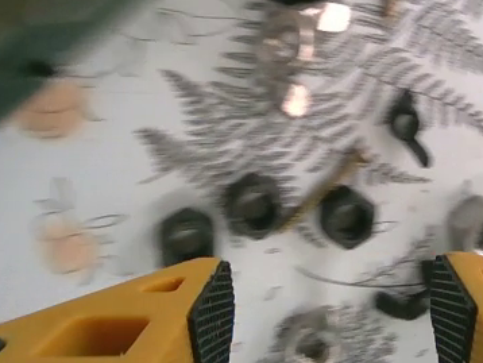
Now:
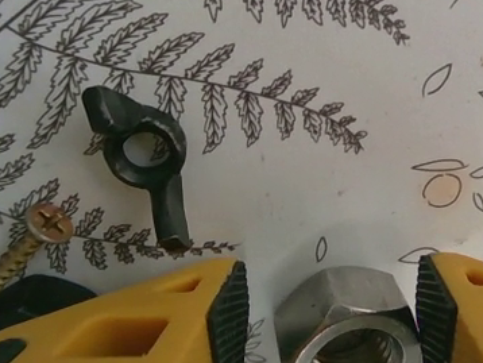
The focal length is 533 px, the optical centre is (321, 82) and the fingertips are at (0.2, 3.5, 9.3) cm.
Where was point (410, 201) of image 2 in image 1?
out of view
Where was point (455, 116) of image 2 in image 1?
out of view
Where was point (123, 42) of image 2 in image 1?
[400, 75]
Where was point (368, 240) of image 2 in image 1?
out of view
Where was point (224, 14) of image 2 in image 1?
[441, 66]
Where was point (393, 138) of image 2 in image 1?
out of view
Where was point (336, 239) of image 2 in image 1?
[475, 181]
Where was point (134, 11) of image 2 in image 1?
[407, 62]
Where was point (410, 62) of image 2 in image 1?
out of view
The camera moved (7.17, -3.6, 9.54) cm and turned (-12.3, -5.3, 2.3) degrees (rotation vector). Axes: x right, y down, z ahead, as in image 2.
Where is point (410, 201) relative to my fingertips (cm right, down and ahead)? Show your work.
Same point in image 1: out of view, so can't triangulate
Depth by eye ≈ 9.7 cm
Right of the camera = (x − centre x) × depth / focal length = (410 − 321) × 9.7 / 533 = 1.6 cm
Down from the camera = (y − centre y) × depth / focal length = (201 − 82) × 9.7 / 533 = 2.2 cm
Offset = (right, down, depth) − fingertips = (1.6, 2.2, 9.7) − (0.2, 3.5, 9.3) = (1.4, -1.3, 0.4) cm
Between the fingers? maybe
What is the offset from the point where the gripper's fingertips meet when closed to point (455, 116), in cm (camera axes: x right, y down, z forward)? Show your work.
Same point in image 1: out of view, so can't triangulate
Depth by eye ≈ 9.4 cm
Right of the camera = (x − centre x) × depth / focal length = (455 − 321) × 9.4 / 533 = 2.4 cm
Down from the camera = (y − centre y) × depth / focal length = (116 − 82) × 9.4 / 533 = 0.6 cm
Offset = (right, down, depth) − fingertips = (2.4, 0.6, 9.4) − (0.2, 3.5, 9.3) = (2.2, -2.9, 0.1) cm
Between the fingers? no
